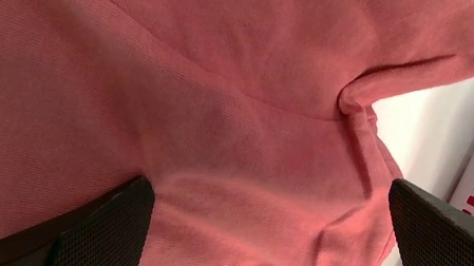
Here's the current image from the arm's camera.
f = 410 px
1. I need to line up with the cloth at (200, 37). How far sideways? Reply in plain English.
Centering the tool tip on the cloth at (200, 37) calls for a sideways translation of 21 mm left.
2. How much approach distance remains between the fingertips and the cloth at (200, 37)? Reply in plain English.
In the pointing direction, the distance still to close between the jaws and the cloth at (200, 37) is 27 mm.
